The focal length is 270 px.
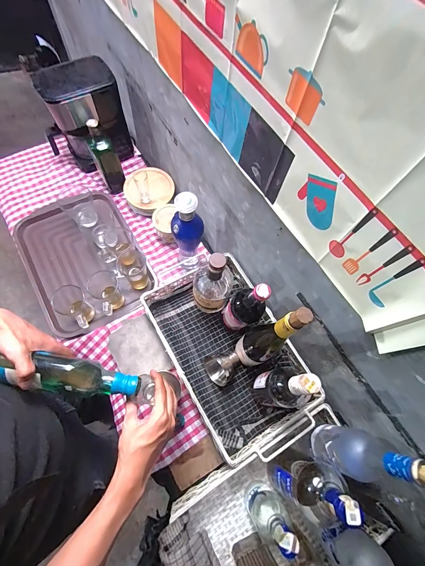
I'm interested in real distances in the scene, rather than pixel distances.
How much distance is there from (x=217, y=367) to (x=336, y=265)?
1.267 feet

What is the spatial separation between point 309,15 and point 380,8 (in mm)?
73

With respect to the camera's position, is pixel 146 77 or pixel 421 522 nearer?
pixel 421 522

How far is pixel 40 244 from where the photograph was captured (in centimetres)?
81.7

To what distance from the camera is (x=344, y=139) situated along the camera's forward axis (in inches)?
11.37

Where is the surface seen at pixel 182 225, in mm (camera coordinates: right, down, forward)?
(-73, -138, 642)

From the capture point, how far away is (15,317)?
0.419 metres

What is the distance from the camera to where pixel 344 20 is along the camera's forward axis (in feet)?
0.770

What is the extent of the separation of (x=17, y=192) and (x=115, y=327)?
1.950 ft

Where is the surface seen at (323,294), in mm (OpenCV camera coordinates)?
(187, 20, 452)

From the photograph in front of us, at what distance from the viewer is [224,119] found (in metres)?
0.465

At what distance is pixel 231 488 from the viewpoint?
0.573 m

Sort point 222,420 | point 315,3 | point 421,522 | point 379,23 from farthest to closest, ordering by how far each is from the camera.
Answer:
1. point 222,420
2. point 421,522
3. point 315,3
4. point 379,23

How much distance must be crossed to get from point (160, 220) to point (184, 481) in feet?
2.120

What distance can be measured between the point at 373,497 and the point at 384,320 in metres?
0.324

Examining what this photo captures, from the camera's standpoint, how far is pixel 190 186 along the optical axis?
0.738 meters

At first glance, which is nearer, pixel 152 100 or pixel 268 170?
pixel 268 170

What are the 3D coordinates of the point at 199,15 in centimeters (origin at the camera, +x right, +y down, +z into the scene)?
(-2.0, -39.9, 39.9)

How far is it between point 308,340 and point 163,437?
1.115 ft

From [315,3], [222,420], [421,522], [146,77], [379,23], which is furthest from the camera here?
[146,77]

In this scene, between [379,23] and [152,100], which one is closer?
[379,23]

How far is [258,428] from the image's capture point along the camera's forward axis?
601mm

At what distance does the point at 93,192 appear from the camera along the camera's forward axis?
0.873 metres
